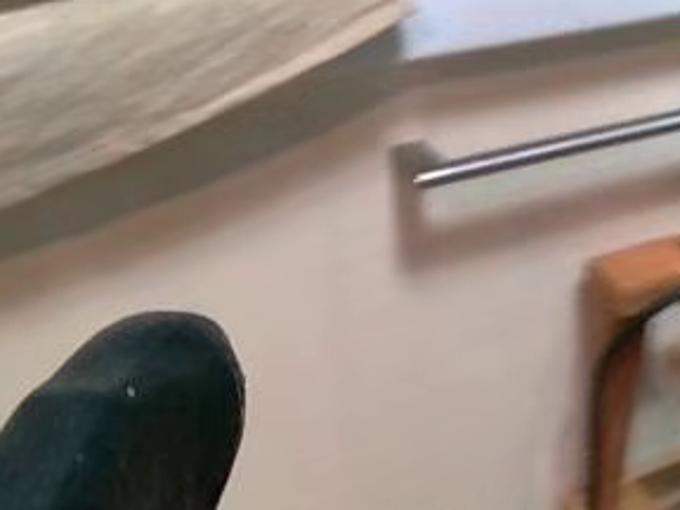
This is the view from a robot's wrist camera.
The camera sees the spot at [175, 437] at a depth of 0.083 meters.
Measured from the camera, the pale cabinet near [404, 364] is 0.469 meters away.
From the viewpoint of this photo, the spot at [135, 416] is 0.076 meters away.
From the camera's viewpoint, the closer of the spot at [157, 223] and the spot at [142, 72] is the spot at [142, 72].
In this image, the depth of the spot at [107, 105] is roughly 0.338 meters.
